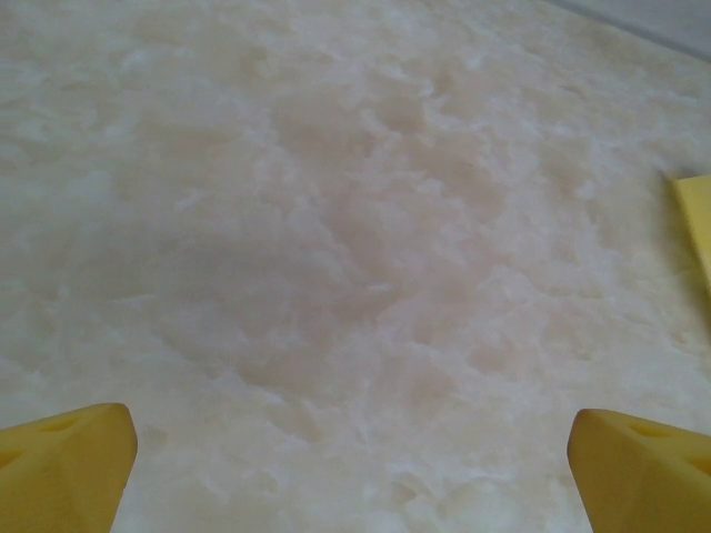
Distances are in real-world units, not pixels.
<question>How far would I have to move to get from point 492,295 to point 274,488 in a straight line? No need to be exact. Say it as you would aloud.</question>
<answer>seventeen centimetres</answer>
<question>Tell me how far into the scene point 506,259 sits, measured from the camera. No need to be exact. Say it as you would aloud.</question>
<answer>twenty-nine centimetres</answer>
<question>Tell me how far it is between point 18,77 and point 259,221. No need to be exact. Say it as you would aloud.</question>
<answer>sixteen centimetres</answer>
